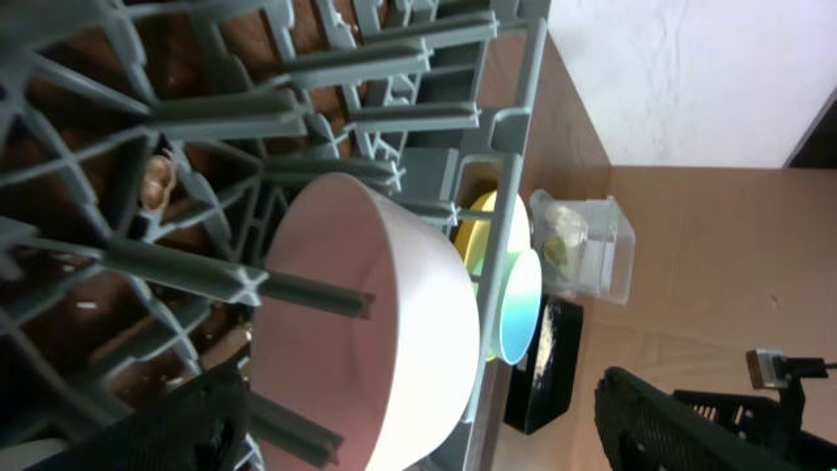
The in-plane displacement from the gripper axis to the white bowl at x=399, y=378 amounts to 0.6 cm to the left and 2.2 cm down.
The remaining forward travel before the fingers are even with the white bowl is 2.5 cm.
